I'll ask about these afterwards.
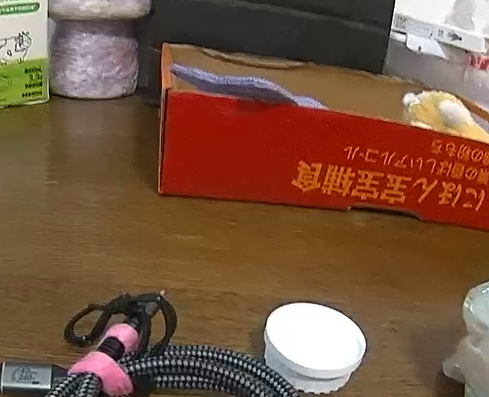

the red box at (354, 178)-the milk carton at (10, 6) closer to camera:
the red box
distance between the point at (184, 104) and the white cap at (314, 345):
17.5 cm
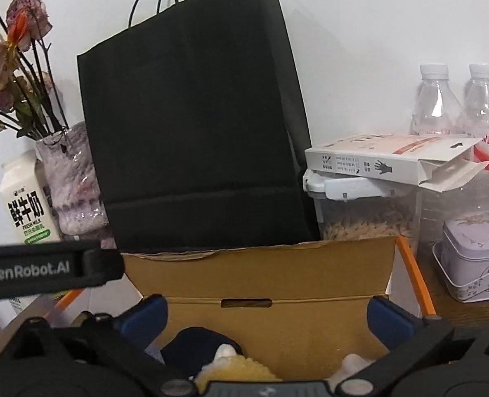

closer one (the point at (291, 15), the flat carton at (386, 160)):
the flat carton at (386, 160)
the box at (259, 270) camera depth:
30.7 cm
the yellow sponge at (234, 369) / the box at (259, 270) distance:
17.2 cm
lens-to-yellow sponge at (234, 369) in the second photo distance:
13.8 cm
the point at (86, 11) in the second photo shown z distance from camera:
40.8 cm
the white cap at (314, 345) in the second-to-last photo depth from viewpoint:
19.4 cm
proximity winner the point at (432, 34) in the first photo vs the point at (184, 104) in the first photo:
the point at (184, 104) in the first photo
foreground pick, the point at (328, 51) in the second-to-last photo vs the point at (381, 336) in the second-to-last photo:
the point at (381, 336) in the second-to-last photo
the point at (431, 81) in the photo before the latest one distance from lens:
58.6 cm
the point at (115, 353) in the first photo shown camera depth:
16.8 cm
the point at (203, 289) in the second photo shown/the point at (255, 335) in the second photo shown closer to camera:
the point at (255, 335) in the second photo shown
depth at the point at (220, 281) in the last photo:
32.7 cm
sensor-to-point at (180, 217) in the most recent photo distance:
33.8 cm
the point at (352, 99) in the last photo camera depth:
34.2 cm
